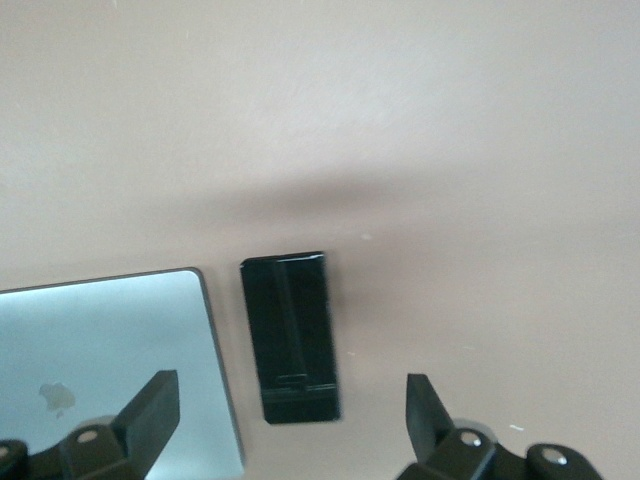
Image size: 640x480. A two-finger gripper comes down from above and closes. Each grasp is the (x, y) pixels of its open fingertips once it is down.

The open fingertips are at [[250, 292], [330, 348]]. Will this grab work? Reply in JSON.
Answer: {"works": false, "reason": "too_narrow"}

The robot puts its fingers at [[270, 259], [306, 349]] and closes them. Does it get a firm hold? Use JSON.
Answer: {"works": false, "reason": "too_narrow"}

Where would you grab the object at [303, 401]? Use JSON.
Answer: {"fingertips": [[243, 343], [343, 334]]}

